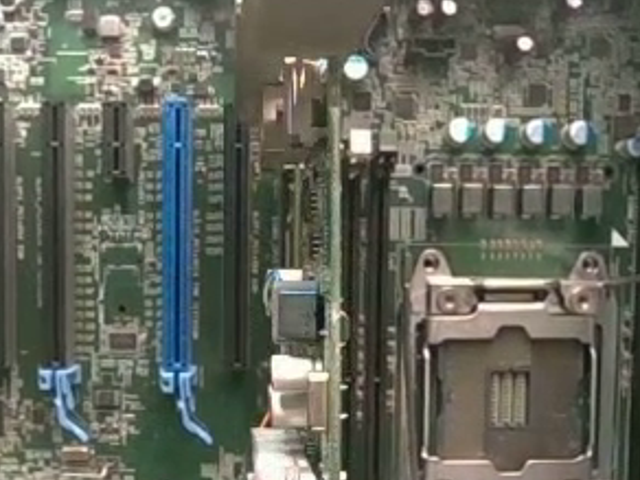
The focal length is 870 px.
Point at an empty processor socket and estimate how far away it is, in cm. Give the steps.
Pixel: (509, 402)
Opposite edges: (397, 395), (595, 392)
Span in pixels = √((595 − 397)² + (395 − 392)²) = 198 px
Real span ≈ 7.1 cm
Depth = focal length × real span ÷ span in pixels = 870 × 7.1 ÷ 198 = 31.2 cm
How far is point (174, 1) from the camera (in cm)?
29.4
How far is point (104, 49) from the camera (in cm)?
29.5
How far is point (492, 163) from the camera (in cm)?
29.7
